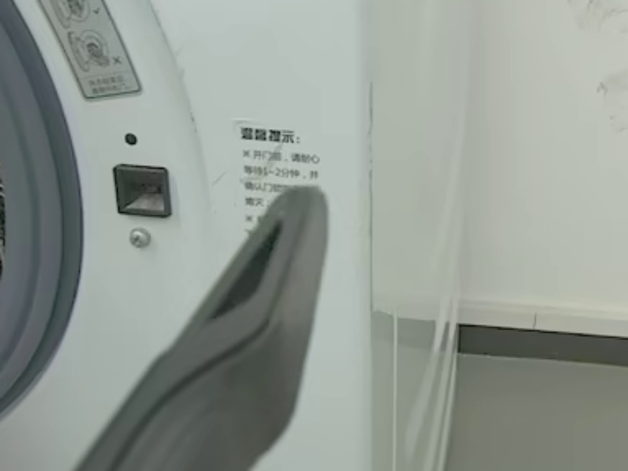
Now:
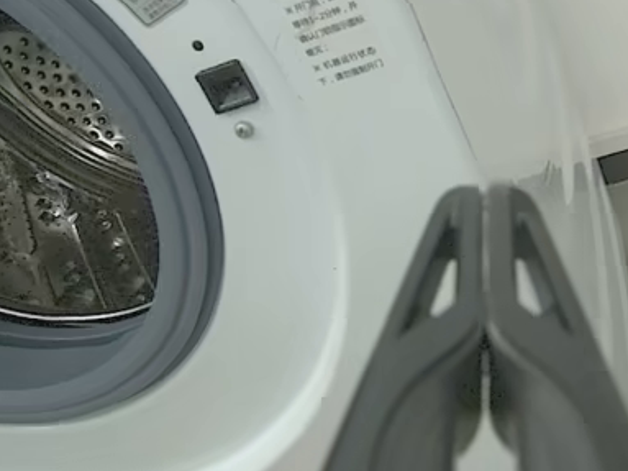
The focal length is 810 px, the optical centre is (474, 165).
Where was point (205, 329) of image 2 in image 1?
[0, 414]
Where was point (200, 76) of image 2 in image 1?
[119, 168]
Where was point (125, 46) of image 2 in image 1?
[51, 107]
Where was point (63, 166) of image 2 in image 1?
out of view
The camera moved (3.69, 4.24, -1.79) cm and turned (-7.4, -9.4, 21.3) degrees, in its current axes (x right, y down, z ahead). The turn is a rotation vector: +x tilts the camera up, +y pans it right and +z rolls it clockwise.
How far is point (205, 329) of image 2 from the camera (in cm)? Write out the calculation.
Match in image 1: (0, 414)
Lens distortion: too large to triangulate
Estimated depth ≈ 46.2 cm
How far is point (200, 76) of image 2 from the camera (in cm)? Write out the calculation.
Match in image 1: (119, 168)
Lens distortion: small
Corrected for the turn = (119, 168) rotated by (7.4, 9.4, -21.3) degrees = (271, 166)
Parallax in y = 166 - 76 = 90 px
Pixels from centre = 166 - 165 = 1 px
Depth = (focal length × move down - pixels from centre × move ahead) / parallax = (810 × 4.24 - 1 × (-1.79)) / 90 = (3434.4 - (-1.79)) / 90 = 3436.19 / 90 = 38.2 cm
